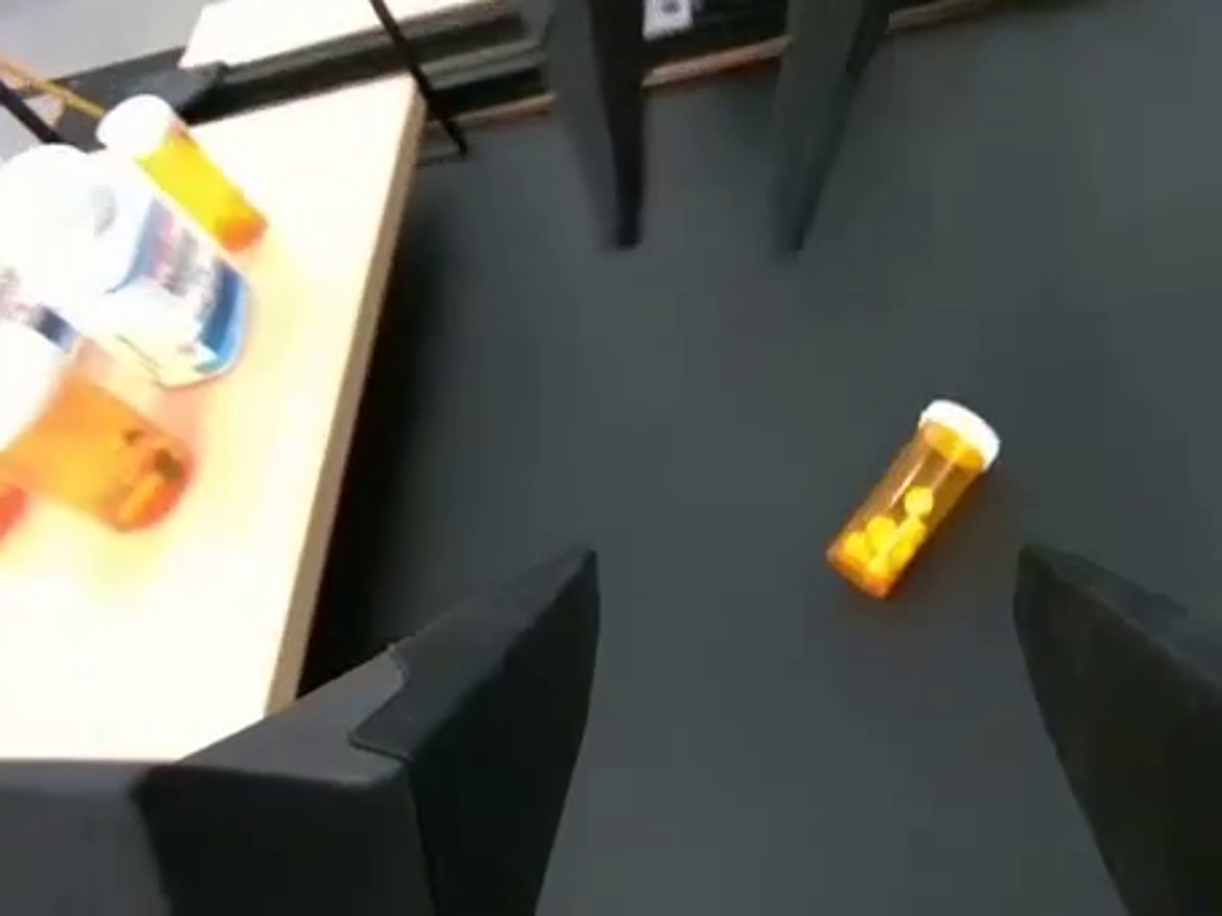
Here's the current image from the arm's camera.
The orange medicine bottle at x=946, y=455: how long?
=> 0.065 m.
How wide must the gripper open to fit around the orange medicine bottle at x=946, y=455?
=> 0.022 m.
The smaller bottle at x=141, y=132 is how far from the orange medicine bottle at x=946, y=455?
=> 0.322 m.
